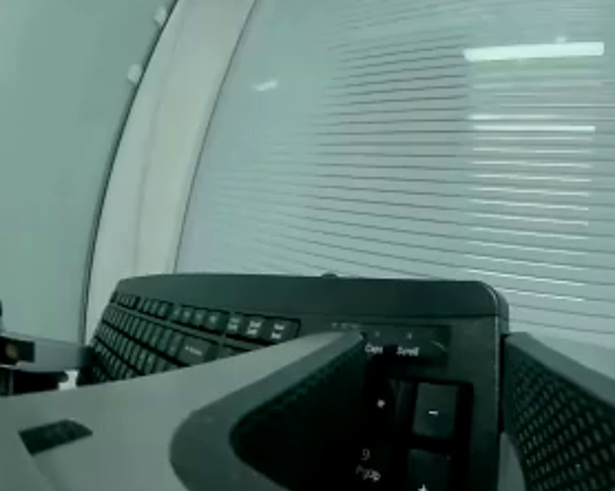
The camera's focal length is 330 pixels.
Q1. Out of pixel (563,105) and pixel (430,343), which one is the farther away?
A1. pixel (563,105)

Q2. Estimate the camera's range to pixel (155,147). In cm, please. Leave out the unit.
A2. 136.8

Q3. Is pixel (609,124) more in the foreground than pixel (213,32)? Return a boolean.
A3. True

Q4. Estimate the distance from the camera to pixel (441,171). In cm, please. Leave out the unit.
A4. 48.7

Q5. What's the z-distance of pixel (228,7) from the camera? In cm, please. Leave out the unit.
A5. 119.3

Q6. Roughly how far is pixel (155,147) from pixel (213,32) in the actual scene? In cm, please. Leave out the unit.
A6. 50.6

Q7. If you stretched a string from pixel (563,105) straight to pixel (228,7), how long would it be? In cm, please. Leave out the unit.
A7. 133.0

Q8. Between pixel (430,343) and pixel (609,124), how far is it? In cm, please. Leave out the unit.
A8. 45.8

